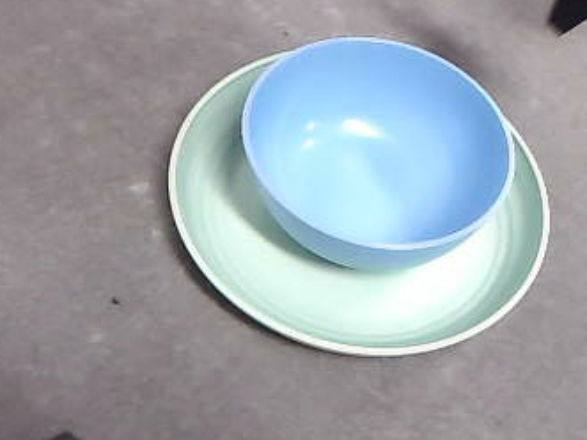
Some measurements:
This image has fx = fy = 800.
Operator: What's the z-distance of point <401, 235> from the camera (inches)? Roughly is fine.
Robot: About 17 inches
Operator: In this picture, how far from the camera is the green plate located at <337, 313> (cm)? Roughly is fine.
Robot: About 40 centimetres
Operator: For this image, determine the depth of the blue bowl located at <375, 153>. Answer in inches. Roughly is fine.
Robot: About 18 inches
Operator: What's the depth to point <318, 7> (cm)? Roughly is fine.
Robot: About 54 centimetres
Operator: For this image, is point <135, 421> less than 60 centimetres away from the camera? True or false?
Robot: True
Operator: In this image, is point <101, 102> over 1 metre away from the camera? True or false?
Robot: False
